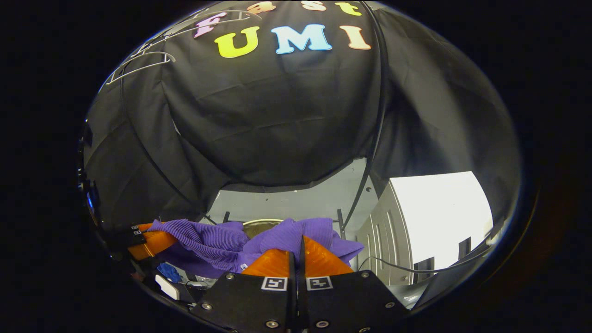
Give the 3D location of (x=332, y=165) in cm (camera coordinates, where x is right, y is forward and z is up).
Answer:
(28.4, 116.7, 4.3)

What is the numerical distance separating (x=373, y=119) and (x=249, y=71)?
0.891m

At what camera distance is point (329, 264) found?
0.085m

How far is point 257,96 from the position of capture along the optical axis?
2.323ft

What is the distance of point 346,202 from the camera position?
3.589 feet

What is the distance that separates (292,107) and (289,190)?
81.1 centimetres

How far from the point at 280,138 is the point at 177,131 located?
2.315 feet

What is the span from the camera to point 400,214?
0.322 metres

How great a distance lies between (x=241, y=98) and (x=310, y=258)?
860 mm

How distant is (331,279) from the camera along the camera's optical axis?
6.2 cm

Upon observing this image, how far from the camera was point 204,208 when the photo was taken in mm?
952

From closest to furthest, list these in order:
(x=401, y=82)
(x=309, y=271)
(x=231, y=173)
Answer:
(x=309, y=271) → (x=401, y=82) → (x=231, y=173)

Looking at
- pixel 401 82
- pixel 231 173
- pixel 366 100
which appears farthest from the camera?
pixel 231 173

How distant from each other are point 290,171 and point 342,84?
0.793 m

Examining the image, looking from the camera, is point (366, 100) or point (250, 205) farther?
point (250, 205)

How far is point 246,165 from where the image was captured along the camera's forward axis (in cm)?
101.9

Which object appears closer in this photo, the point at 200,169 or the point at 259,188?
the point at 200,169

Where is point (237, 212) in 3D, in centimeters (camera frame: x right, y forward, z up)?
(-54.9, 123.1, -44.1)

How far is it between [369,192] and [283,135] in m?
0.835

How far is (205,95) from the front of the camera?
2.035ft

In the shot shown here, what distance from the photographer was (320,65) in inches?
24.84

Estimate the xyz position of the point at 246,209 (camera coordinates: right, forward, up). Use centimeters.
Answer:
(-46.5, 125.0, -40.4)

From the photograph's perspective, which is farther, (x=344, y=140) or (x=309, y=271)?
(x=344, y=140)
